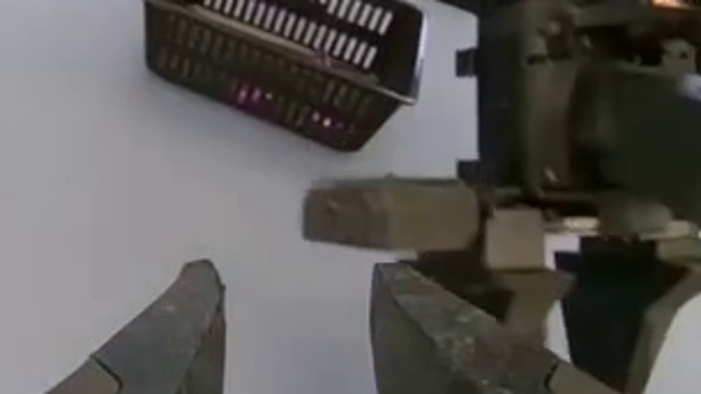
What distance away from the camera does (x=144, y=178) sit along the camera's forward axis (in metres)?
0.347

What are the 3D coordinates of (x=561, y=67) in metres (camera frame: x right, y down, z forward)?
(0.066, -0.042, 0.256)

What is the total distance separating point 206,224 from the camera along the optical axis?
1.122ft

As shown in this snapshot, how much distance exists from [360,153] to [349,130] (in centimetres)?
2.4

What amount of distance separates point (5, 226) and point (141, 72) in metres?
0.138

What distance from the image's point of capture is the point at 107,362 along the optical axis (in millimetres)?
70

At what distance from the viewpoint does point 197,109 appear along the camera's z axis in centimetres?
39.9

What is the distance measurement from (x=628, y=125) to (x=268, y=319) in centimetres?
15.8

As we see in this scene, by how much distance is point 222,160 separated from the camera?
37.8 cm

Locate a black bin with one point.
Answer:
[284, 38]

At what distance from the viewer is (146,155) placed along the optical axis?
35.8 centimetres

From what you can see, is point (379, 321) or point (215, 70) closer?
point (379, 321)

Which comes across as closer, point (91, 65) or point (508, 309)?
point (508, 309)

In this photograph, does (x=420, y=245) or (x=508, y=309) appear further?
(x=508, y=309)

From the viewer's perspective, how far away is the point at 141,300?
29.7 centimetres

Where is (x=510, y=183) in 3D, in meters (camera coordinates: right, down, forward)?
(0.051, -0.005, 0.261)

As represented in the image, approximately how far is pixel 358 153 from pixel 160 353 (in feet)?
1.163

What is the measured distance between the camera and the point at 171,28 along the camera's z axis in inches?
14.76
